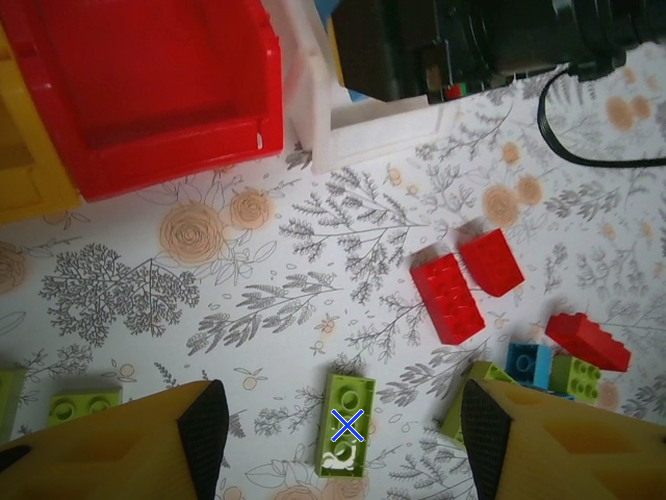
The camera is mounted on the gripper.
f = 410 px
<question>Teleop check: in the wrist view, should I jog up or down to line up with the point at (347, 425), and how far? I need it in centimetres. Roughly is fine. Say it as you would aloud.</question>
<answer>Fifteen centimetres down</answer>
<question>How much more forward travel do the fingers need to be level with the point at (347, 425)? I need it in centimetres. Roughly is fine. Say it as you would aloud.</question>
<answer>Twelve centimetres</answer>
